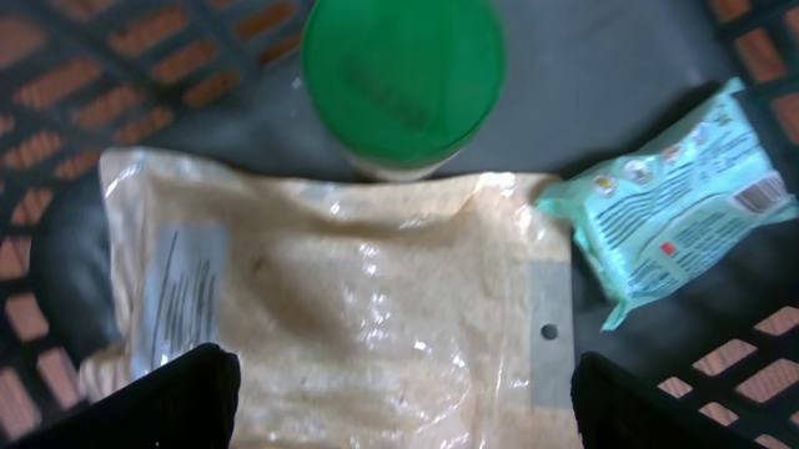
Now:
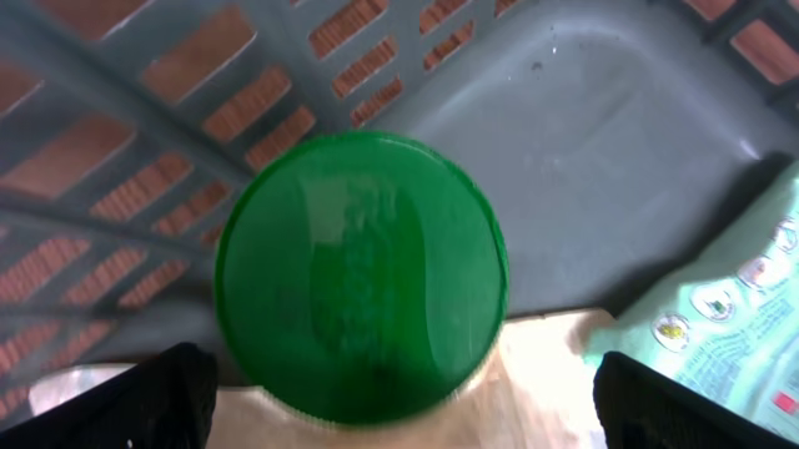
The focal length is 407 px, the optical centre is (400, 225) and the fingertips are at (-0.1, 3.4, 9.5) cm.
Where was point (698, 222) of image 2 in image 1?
[643, 125]
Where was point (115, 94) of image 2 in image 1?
out of view
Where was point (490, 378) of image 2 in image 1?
[466, 208]
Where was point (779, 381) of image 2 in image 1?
[669, 234]
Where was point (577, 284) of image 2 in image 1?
[544, 159]
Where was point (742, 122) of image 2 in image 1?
[694, 53]
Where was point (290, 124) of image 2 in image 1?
out of view
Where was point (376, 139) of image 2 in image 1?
out of view
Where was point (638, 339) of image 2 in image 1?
[580, 186]
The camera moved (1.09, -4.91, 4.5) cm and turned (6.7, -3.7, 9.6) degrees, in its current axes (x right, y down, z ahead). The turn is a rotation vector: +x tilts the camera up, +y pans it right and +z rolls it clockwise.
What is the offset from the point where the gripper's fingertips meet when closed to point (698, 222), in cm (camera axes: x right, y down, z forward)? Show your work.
Match in image 1: (643, 125)
Lens distortion: small
Corrected for the turn = (643, 125) rotated by (-6.7, 3.7, -9.6) degrees = (656, 130)
Shift in y = 130 − 222 = -92 px
Pixels from centre = 130 − 225 = -95 px
Depth = (focal length × move down − pixels from centre × move ahead) ÷ shift = (407 × (-4.91) − (-95) × 4.5) ÷ (-92) = (-1998.37 − (-427.5)) ÷ (-92) = -1570.87 ÷ (-92) = 17.1 cm
Right of the camera ≈ 12.7 cm
Down from the camera ≈ -0.1 cm
From the fingertips = (right, down, depth) − fingertips = (12.7, -0.1, 17.1) − (-0.1, 3.4, 9.5) = (12.8, -3.5, 7.6) cm
Between the fingers? no
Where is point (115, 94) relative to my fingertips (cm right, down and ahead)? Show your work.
Match in image 1: out of view, so can't triangulate
Estimated depth ≈ 8.2 cm
Right of the camera = (x − centre x) × depth ÷ focal length = (115 − 400) × 8.2 ÷ 407 = -5.7 cm
Down from the camera = (y − centre y) × depth ÷ focal length = (94 − 225) × 8.2 ÷ 407 = -2.6 cm
From the fingertips = (right, down, depth) − fingertips = (-5.7, -2.6, 8.2) − (-0.1, 3.4, 9.5) = (-5.6, -6.0, -1.3) cm
Between the fingers? no
